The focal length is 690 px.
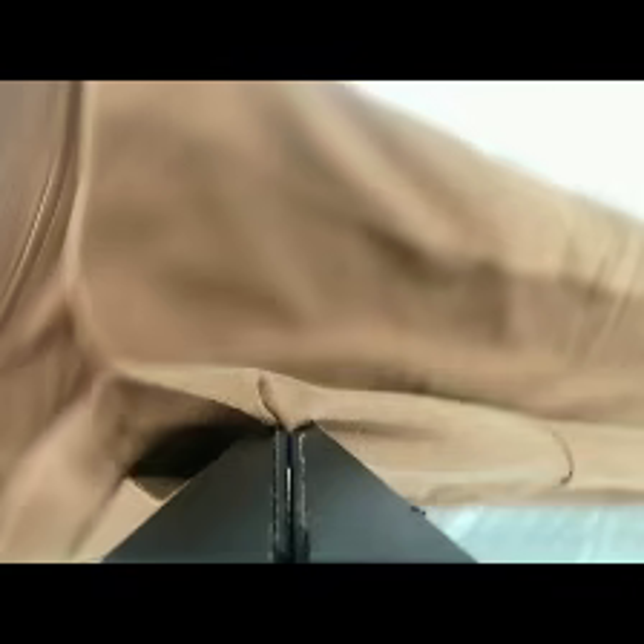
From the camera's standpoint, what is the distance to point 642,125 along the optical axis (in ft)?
1.40

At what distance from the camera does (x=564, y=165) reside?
0.39 meters

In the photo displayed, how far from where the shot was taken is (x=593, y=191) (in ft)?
1.34

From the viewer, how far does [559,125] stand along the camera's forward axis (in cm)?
38.4

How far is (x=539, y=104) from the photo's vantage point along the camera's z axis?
37.3 centimetres

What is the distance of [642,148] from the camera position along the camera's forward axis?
43.0cm

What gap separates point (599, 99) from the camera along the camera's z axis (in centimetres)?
40.0
